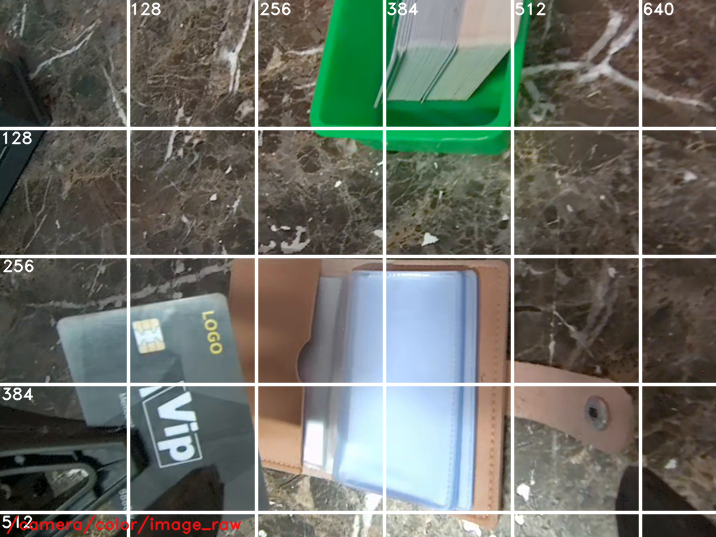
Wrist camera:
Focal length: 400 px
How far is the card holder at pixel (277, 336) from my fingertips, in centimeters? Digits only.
14.4
